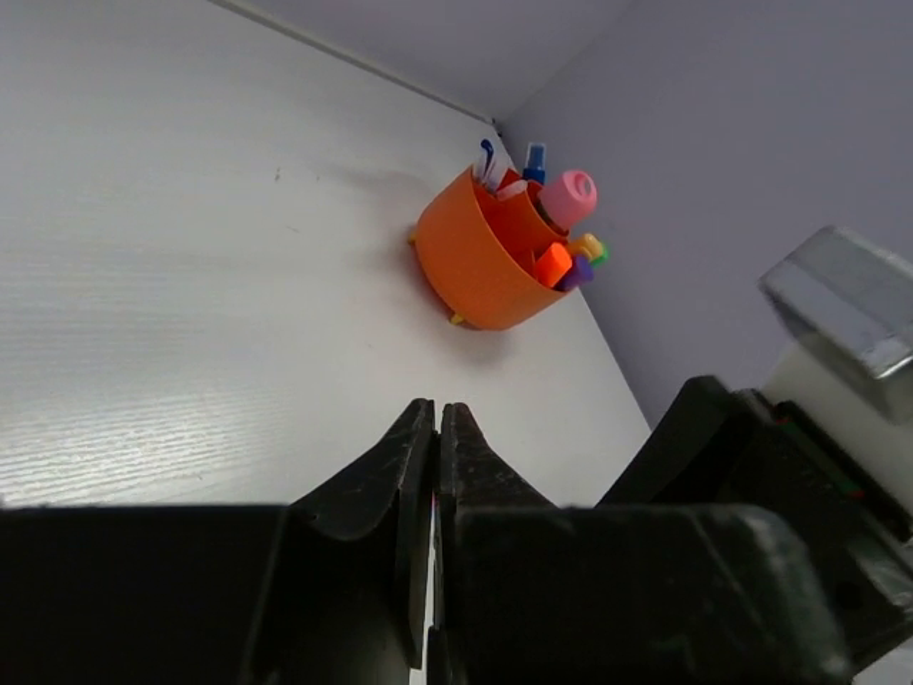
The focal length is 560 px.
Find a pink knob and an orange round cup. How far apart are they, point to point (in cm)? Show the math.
Pink knob: pixel (568, 199), depth ≈ 46.7 cm
Orange round cup: pixel (471, 270), depth ≈ 47.7 cm
Difference in the image plane ≈ 10.0 cm
Depth difference = 47.7 - 46.7 = 1.0 cm
Total distance = √(difference in the image plane² + depth difference²) = √(10.0² + 1.0²) = 10.0 cm
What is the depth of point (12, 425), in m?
0.241
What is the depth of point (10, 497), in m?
0.229
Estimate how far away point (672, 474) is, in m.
0.182
